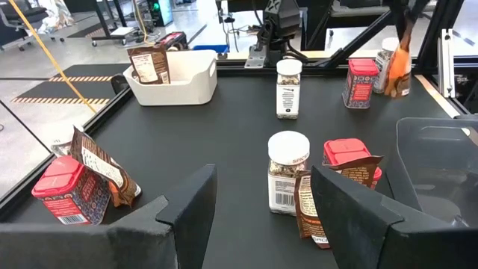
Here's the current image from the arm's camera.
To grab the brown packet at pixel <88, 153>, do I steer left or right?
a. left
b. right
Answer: a. left
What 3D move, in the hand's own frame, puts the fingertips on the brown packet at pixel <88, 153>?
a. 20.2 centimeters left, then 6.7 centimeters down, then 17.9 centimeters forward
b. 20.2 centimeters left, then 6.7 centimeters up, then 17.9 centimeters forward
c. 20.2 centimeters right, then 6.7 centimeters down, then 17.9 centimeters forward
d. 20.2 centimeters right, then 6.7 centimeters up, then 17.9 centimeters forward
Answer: a. 20.2 centimeters left, then 6.7 centimeters down, then 17.9 centimeters forward
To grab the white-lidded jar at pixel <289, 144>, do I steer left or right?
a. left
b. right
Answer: b. right
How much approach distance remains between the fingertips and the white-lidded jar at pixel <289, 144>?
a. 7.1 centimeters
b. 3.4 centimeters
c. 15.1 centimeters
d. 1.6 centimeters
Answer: c. 15.1 centimeters
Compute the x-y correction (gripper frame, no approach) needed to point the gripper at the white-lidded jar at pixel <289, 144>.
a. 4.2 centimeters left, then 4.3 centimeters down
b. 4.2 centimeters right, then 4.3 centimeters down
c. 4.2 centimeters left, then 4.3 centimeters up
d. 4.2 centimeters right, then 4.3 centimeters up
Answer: b. 4.2 centimeters right, then 4.3 centimeters down
